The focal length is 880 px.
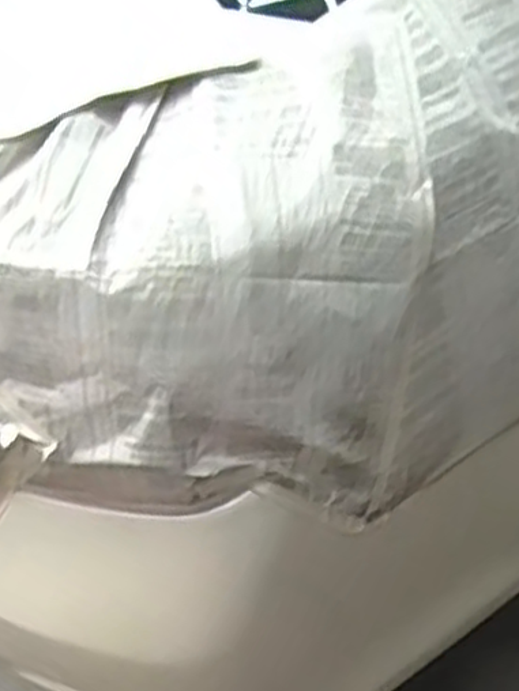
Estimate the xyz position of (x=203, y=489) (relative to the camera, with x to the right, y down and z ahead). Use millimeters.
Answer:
(-50, 132, 806)

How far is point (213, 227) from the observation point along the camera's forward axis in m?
0.759

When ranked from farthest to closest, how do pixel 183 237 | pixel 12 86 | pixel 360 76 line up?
pixel 12 86
pixel 360 76
pixel 183 237

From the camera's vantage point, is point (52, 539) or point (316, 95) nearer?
point (316, 95)

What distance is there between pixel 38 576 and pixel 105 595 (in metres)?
0.077

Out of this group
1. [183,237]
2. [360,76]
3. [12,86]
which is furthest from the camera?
[12,86]

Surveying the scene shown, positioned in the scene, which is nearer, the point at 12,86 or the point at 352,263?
the point at 352,263

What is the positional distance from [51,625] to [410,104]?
703 mm

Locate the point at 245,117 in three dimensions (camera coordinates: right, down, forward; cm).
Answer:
(-0.8, -19.7, 83.0)

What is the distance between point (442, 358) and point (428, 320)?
48mm

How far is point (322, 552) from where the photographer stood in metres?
0.899

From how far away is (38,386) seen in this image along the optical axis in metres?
0.782

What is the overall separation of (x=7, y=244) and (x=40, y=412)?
0.140m

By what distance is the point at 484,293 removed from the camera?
0.896 meters

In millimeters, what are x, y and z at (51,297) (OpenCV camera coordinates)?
(-161, -34, 744)

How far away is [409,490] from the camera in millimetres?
933

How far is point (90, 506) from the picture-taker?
87.5cm

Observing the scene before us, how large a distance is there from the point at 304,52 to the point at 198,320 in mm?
289

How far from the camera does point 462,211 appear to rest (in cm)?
85.1

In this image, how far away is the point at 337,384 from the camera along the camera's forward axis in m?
0.818

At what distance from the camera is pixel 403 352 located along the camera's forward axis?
0.856 m

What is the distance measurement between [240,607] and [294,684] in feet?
0.521

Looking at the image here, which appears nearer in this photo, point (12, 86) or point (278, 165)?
point (278, 165)
